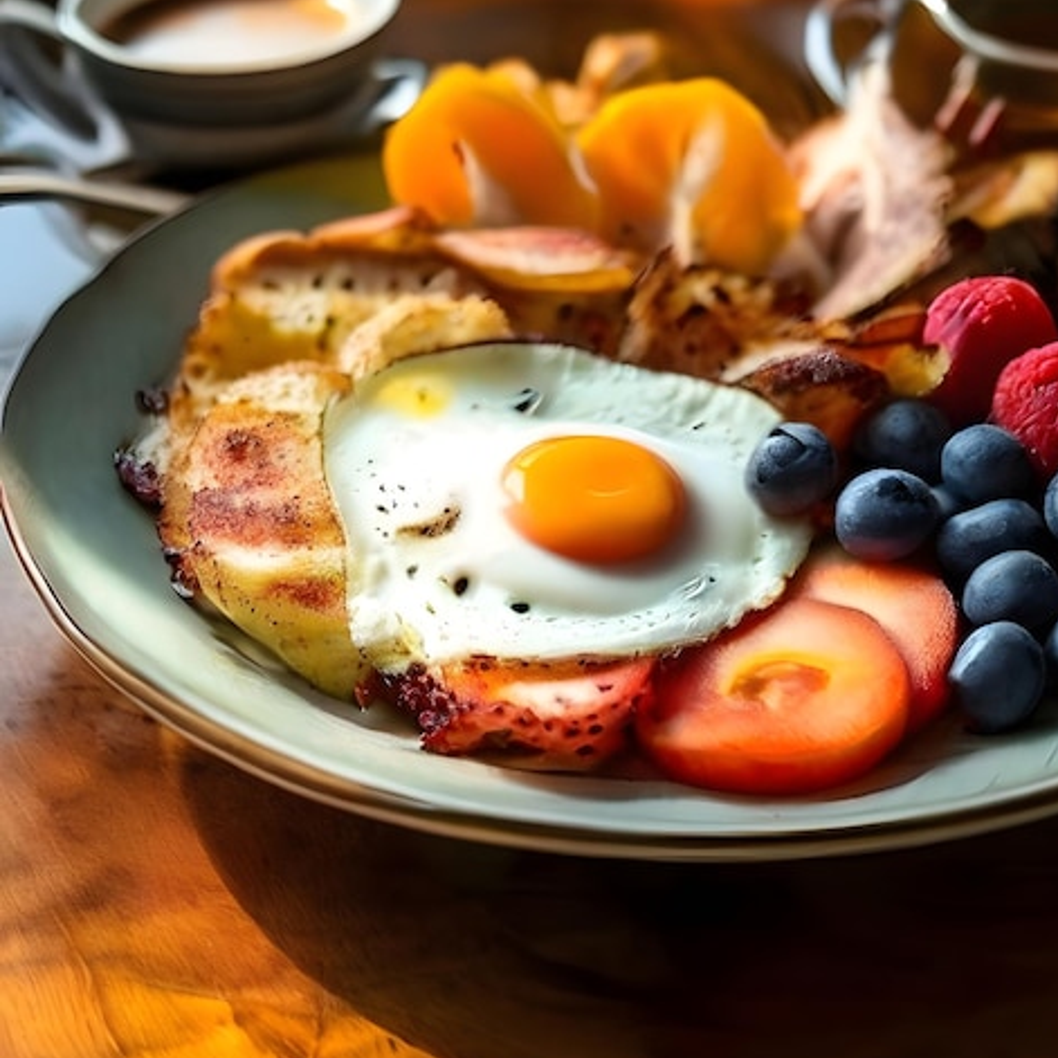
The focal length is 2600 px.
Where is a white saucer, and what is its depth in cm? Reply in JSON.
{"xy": [279, 135], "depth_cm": 67.4}
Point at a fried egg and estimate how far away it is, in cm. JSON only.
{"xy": [549, 508], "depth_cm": 51.3}
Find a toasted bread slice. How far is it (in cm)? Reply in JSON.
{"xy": [266, 522], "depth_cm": 51.2}
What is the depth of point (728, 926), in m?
0.48
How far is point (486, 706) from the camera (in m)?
0.48
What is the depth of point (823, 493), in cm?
52.4
